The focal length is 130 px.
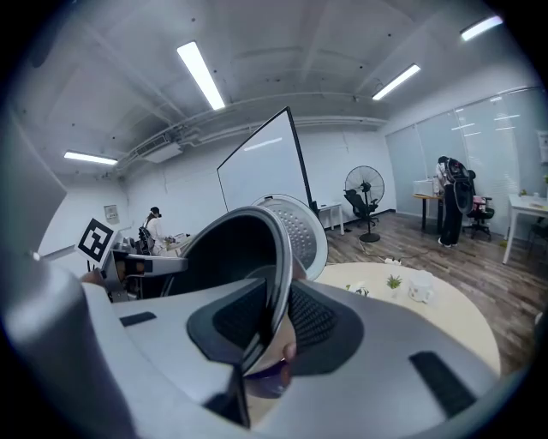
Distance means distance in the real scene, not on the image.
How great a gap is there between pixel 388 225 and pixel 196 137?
4.785m

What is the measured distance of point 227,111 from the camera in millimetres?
2252

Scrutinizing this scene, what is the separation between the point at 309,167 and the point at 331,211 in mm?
1259

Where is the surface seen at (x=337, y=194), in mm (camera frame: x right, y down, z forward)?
(1508, -571, 3150)

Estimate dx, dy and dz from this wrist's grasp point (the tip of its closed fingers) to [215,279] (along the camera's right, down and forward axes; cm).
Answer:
(-11.0, 6.2, 10.1)

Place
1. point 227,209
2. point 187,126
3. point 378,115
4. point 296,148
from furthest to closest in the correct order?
point 378,115 > point 187,126 > point 227,209 > point 296,148

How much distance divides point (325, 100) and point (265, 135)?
3.325 m

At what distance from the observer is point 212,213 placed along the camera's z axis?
2.969 metres

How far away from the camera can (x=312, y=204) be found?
0.700m

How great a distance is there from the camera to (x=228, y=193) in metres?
1.381

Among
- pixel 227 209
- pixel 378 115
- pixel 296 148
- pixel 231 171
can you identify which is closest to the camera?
pixel 296 148

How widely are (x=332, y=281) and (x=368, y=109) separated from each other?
4643 millimetres

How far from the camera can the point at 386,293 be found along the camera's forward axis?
0.401 metres

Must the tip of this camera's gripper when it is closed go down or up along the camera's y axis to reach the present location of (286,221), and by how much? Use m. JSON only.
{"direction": "up", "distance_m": 0.039}

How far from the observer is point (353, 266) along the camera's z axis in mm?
668

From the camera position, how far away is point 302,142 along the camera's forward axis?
293.3 centimetres

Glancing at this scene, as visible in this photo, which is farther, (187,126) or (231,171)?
(187,126)

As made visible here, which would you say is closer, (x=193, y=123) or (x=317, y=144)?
(x=193, y=123)

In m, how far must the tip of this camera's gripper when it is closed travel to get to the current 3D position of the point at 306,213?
0.203

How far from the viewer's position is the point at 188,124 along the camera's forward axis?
206.1cm

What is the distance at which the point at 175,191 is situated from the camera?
2823 millimetres

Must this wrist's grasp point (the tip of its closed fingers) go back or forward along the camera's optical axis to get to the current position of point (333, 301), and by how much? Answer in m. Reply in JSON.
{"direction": "back", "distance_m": 0.040}

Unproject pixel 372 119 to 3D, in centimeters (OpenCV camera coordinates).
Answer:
(244.2, -255.1, 248.4)

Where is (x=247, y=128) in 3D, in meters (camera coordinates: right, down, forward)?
(-0.676, -1.838, 2.349)

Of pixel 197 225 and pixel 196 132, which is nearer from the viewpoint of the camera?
pixel 196 132

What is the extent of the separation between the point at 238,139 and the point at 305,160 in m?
1.718

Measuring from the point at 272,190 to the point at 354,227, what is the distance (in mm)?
2926
